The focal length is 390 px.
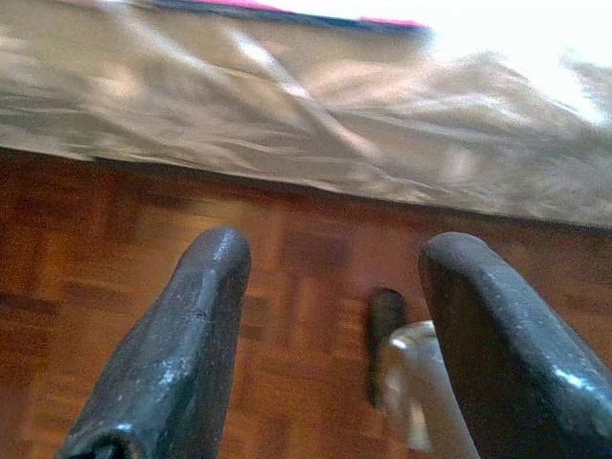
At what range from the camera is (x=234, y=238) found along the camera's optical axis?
0.09 metres

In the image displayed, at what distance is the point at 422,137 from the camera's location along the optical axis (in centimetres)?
32.1

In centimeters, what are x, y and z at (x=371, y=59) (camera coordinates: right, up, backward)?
(4.3, 12.3, -27.5)

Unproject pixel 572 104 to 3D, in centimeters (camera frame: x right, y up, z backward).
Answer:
(19.5, 9.5, -28.6)

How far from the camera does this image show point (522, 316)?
2.51 inches

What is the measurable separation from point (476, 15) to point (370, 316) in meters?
0.51

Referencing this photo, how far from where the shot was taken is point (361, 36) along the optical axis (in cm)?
26.6

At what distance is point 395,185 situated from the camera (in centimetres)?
39.9

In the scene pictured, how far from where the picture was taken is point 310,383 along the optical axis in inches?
26.63

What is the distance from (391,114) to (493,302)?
25.8 cm

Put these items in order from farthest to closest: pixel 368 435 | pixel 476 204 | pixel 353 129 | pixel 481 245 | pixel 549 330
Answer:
pixel 368 435 > pixel 476 204 > pixel 353 129 > pixel 481 245 > pixel 549 330

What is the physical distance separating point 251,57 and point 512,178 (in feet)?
0.85

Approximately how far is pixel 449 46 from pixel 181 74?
0.20 m

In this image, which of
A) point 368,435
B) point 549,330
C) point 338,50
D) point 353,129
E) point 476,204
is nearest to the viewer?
point 549,330

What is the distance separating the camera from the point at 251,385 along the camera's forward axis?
0.68 m

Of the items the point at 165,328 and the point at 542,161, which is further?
the point at 542,161

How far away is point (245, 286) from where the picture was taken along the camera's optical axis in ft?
0.32

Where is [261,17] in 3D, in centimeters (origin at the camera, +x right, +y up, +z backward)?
(-3.4, 14.7, -26.4)

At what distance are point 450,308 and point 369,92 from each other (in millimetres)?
238

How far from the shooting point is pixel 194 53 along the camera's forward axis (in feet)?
0.92

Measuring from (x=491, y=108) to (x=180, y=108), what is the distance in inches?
9.84

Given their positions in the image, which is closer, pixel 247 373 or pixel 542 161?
pixel 542 161
